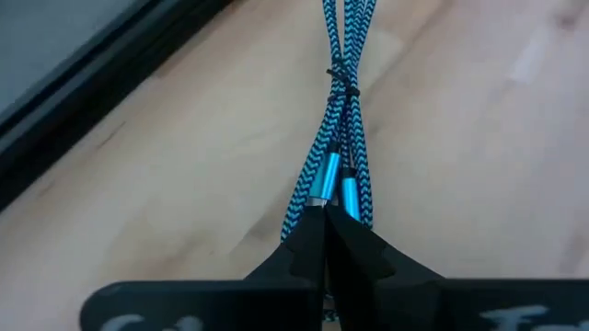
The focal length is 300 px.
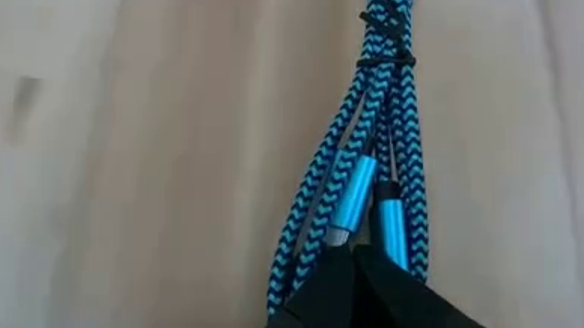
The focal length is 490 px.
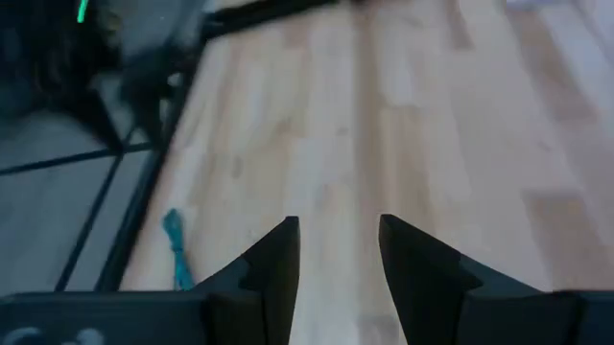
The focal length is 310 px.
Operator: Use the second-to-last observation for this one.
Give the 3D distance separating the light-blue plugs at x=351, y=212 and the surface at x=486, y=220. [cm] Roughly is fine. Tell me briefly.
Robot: The distance from the light-blue plugs at x=351, y=212 to the surface at x=486, y=220 is 3 centimeters.
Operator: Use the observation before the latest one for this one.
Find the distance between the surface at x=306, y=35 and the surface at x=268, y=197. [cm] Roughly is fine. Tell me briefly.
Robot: The 3D distance between the surface at x=306, y=35 and the surface at x=268, y=197 comes to 4 centimeters.
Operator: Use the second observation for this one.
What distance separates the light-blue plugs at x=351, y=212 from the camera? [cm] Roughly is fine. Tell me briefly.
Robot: Relative to the camera, the light-blue plugs at x=351, y=212 sits at a depth of 10 centimeters.
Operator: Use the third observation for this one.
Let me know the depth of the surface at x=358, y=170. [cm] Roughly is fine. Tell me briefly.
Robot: In camera coordinates, the surface at x=358, y=170 has a depth of 39 centimeters.
